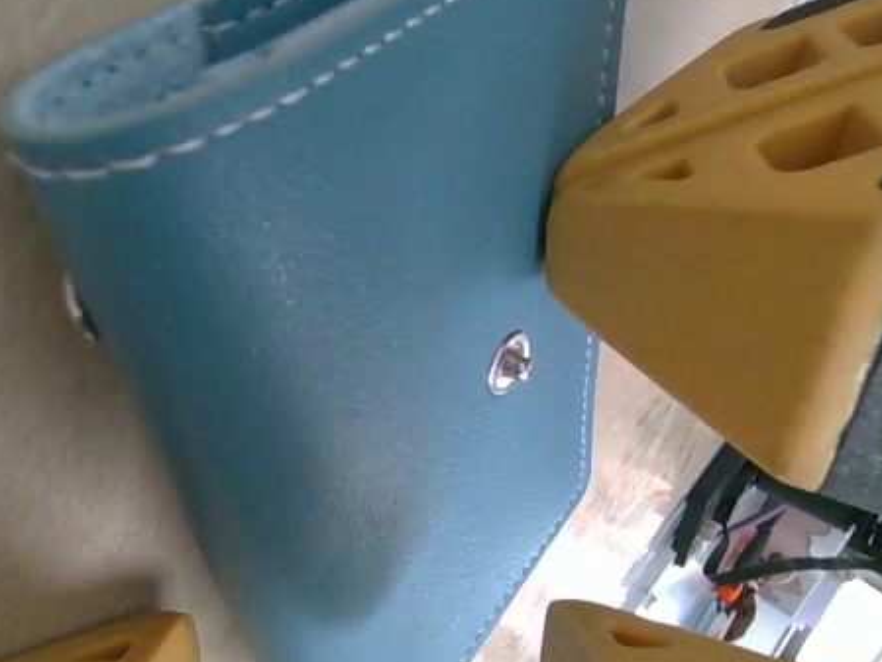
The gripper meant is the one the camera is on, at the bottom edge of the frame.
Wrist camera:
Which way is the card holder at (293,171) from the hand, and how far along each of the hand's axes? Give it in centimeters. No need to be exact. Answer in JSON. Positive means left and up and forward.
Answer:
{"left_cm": 1, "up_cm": 6, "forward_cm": -1}
